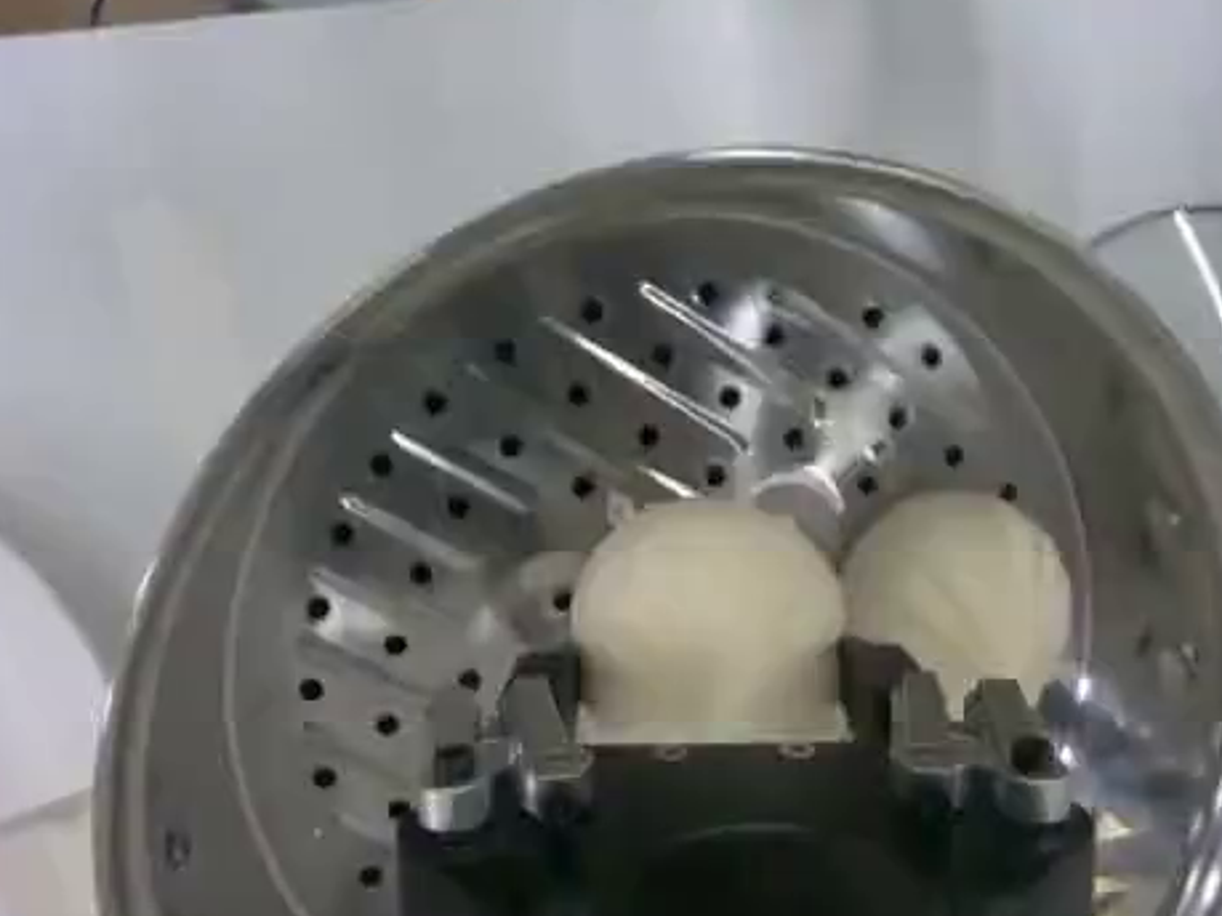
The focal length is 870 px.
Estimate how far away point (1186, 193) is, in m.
0.47
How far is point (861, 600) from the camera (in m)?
0.26
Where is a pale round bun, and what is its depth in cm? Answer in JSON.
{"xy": [959, 592], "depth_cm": 24.4}
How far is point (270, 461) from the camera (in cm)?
20.4
